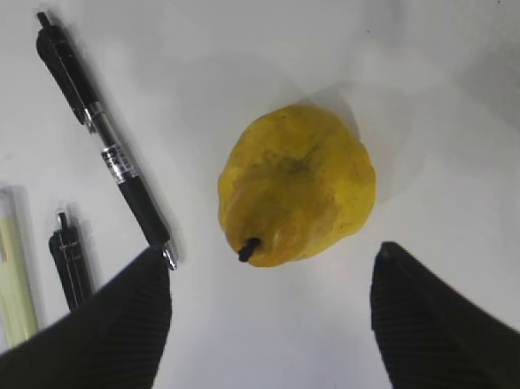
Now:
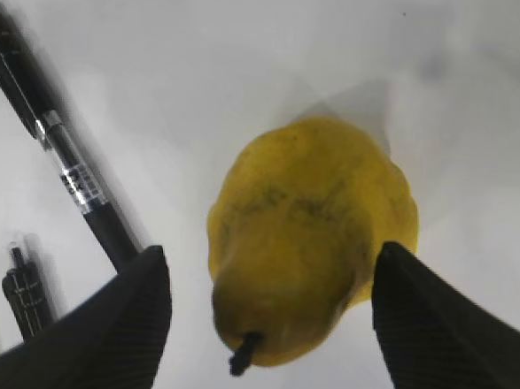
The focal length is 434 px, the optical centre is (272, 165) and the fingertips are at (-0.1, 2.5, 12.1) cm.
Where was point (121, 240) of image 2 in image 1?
[147, 207]
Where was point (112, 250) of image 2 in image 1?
[141, 215]
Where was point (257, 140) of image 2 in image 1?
[255, 121]
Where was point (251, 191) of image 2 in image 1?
[251, 154]
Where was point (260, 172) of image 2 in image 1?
[258, 141]
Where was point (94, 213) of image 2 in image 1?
[126, 183]
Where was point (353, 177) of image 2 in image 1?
[326, 142]
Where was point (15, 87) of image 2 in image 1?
[69, 83]
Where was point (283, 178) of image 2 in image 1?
[275, 143]
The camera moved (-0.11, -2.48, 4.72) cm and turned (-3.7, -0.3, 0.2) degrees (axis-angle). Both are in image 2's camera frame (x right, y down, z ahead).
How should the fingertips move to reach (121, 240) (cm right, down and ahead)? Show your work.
In image 1: (147, 207)
Lens distortion: small
With the camera's turn undone = (147, 207) rotated by (3.7, 0.3, -0.2) degrees = (150, 179)
Parallax in y = 179 - 240 = -61 px
Pixels from centre = 179 - 165 = 14 px
Depth = (focal length * move down - pixels from centre * move ahead) / parallax = (434 * (-2.48) - 14 * 4.72) / (-61) = (-1076.32 - 66.08) / (-61) = -1142.4 / (-61) = 18.7 cm
Right of the camera = (x - centre x) * depth / focal length = (121 - 272) * 18.7 / 434 = -6.5 cm
Down from the camera = (y - centre y) * depth / focal length = (240 - 165) * 18.7 / 434 = 3.2 cm
Offset = (right, down, depth) - fingertips = (-6.5, 3.2, 18.7) - (-0.1, 2.5, 12.1) = (-6.4, 0.7, 6.6) cm
Between the fingers? no
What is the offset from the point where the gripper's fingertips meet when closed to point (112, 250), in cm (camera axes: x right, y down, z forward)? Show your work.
In image 1: (141, 215)
Lens distortion: small
With the camera's turn undone = (141, 215) rotated by (3.7, 0.3, -0.2) degrees = (144, 187)
Parallax in y = 187 - 250 = -63 px
Pixels from centre = 187 - 165 = 22 px
Depth = (focal length * move down - pixels from centre * move ahead) / parallax = (434 * (-2.48) - 22 * 4.72) / (-63) = (-1076.32 - 103.84) / (-63) = -1180.16 / (-63) = 18.7 cm
Right of the camera = (x - centre x) * depth / focal length = (112 - 272) * 18.7 / 434 = -6.9 cm
Down from the camera = (y - centre y) * depth / focal length = (250 - 165) * 18.7 / 434 = 3.7 cm
Offset = (right, down, depth) - fingertips = (-6.9, 3.7, 18.7) - (-0.1, 2.5, 12.1) = (-6.8, 1.2, 6.6) cm
Between the fingers? no
